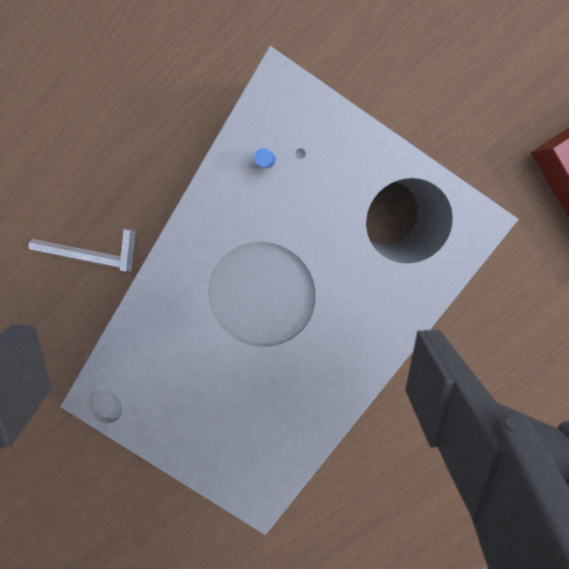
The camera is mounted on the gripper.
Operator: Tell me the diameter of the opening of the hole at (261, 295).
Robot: Approx. 2 in.
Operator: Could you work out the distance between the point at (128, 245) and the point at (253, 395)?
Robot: Approx. 5 in.
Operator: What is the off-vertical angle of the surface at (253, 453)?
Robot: Approx. 90°.
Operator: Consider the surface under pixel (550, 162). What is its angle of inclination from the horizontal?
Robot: Approx. 90°.
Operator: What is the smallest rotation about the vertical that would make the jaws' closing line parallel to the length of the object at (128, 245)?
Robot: Approx. 9°.
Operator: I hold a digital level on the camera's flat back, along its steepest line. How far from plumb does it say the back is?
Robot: Approx. 77°.
